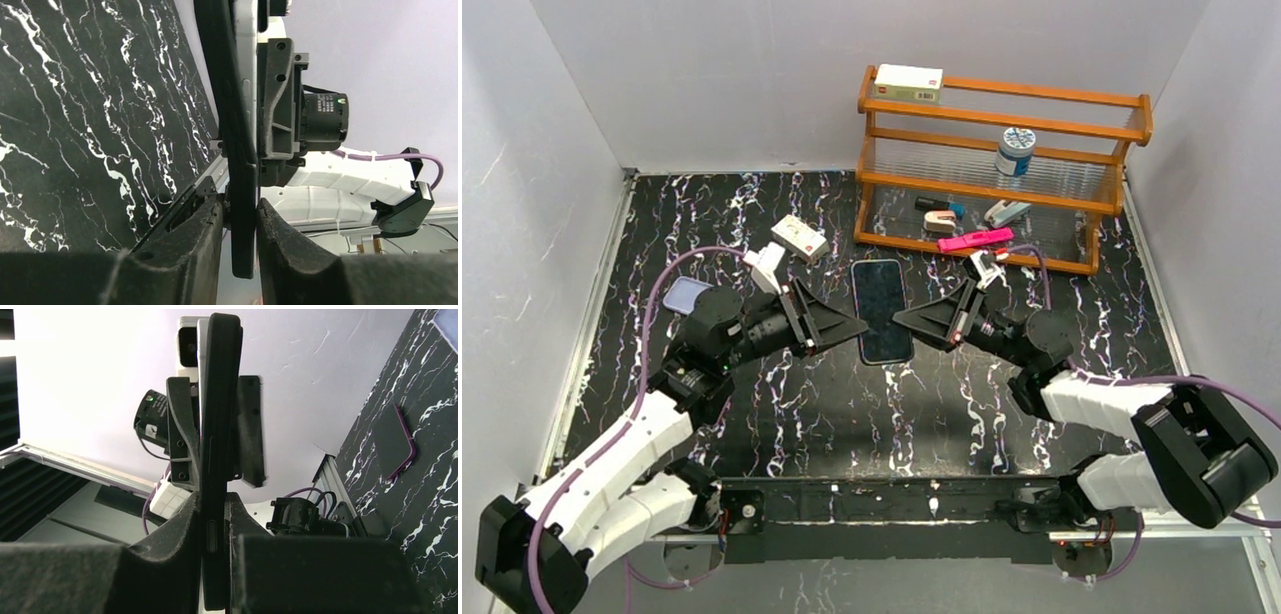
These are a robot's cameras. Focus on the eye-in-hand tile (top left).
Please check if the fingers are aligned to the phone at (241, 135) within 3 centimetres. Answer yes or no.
no
